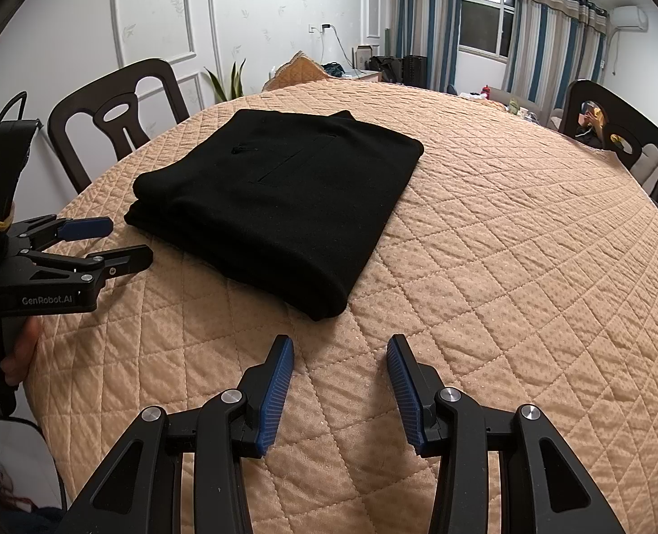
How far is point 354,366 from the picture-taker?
0.386 feet

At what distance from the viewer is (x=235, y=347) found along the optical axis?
0.412ft

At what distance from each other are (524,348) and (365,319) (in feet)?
0.289

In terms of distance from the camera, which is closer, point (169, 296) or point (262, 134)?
point (169, 296)

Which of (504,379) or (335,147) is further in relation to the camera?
(335,147)

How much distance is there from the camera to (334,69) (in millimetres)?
1855

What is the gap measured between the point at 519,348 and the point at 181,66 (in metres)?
1.771

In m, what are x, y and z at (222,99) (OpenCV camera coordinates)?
(-0.676, -1.057, 1.428)

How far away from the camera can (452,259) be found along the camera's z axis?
0.158m

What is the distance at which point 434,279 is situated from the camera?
0.488 ft

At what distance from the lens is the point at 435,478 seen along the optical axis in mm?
80

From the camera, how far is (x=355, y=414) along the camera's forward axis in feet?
0.338

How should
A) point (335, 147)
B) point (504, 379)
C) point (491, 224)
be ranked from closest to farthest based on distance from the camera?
1. point (504, 379)
2. point (491, 224)
3. point (335, 147)

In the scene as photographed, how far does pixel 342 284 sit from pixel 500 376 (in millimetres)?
90

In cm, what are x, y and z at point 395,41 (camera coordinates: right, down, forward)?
(92.2, -330.4, 296.6)

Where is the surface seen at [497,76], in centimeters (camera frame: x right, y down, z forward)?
(229.4, -265.7, 262.2)

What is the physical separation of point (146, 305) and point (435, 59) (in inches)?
170.63

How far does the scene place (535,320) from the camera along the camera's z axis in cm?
12.4

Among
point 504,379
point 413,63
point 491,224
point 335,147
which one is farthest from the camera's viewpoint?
point 413,63

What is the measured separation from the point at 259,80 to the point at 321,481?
2.163 meters

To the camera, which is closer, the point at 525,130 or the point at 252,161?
the point at 252,161

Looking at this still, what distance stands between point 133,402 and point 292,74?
0.672 metres

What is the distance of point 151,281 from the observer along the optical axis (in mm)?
155
